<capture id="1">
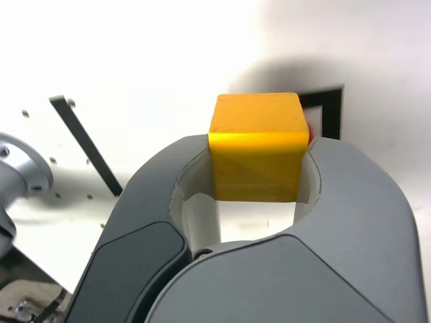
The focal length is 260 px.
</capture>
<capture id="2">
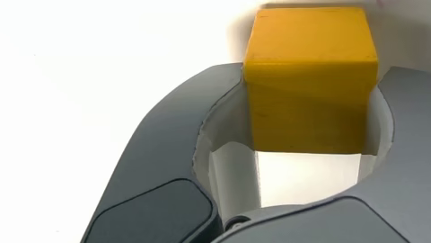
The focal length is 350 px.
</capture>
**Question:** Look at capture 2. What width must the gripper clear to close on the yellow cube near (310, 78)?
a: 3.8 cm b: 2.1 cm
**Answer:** a

